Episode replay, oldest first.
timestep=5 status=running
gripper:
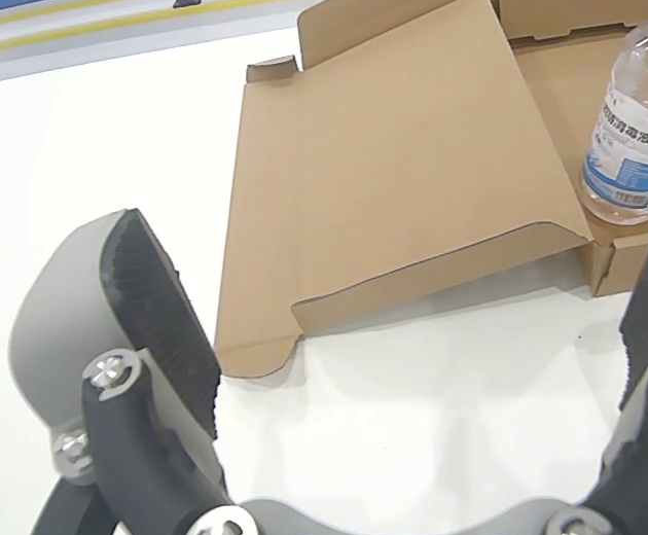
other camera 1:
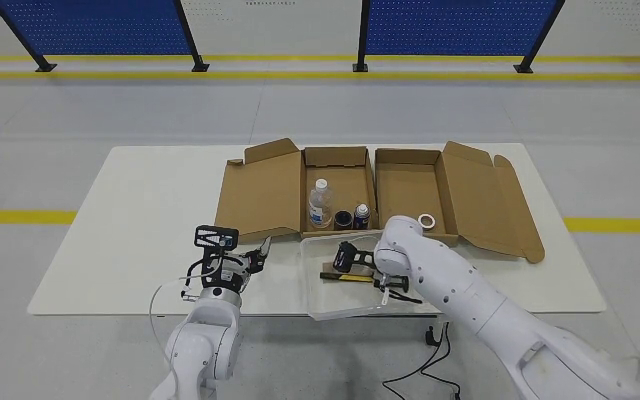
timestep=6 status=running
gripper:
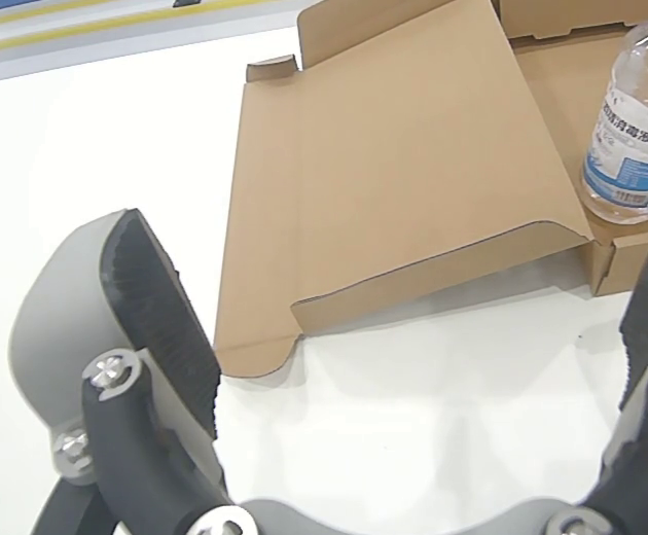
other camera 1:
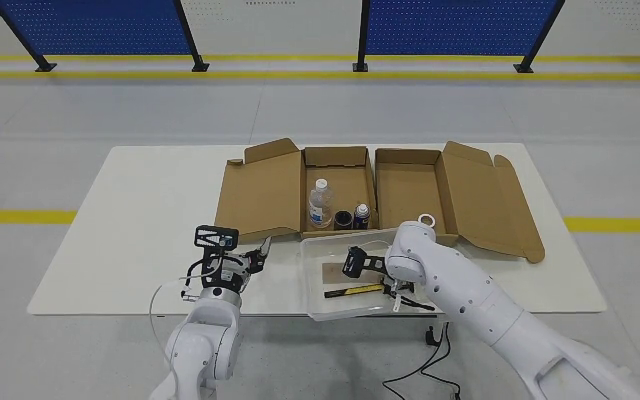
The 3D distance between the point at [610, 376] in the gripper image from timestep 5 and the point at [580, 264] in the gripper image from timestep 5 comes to 8.4 cm.
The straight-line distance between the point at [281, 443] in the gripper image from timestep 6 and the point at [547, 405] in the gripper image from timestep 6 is 17.0 cm.
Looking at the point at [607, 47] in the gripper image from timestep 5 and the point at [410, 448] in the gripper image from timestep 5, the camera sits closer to the point at [410, 448] in the gripper image from timestep 5.
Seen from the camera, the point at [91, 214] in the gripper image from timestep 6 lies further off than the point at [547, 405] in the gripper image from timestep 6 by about 18.7 cm.
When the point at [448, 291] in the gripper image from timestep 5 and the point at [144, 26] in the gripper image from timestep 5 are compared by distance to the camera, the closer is the point at [448, 291] in the gripper image from timestep 5.
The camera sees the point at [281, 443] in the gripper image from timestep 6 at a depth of 33.3 cm.
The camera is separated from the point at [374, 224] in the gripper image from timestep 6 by 36.6 cm.
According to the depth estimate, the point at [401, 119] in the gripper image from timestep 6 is 40.4 cm from the camera.
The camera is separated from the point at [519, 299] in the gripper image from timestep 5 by 34.1 cm.
